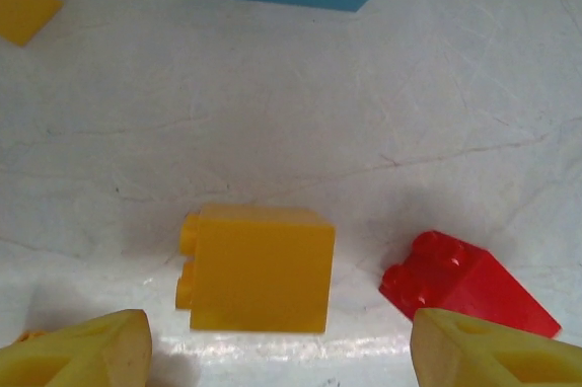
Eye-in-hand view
Question: If the image is given a quarter turn counterclockwise, would the red lego at column 450, row 275 end up above or below the yellow brick at column 257, row 276?
Options: below | above
Answer: above

Question: For a person standing opposite the camera and facing it, which side of the yellow brick at column 257, row 276 is the red lego at column 450, row 275 on from their point of view, left or right?
Options: left | right
Answer: left

